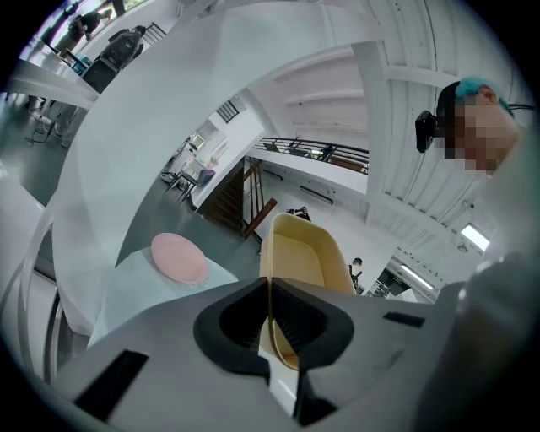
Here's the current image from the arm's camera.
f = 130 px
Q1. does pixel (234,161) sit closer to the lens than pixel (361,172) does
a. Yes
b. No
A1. a.

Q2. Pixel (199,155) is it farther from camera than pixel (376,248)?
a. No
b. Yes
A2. b.

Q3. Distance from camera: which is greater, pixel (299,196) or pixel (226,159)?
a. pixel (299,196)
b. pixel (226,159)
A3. a.

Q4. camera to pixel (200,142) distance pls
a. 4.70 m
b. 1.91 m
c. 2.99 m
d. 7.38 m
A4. a.

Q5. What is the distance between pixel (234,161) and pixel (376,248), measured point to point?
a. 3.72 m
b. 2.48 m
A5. a.

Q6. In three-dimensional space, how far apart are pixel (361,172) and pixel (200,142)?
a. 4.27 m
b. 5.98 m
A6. b.

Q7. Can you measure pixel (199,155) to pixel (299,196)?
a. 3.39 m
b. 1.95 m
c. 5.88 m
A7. a.

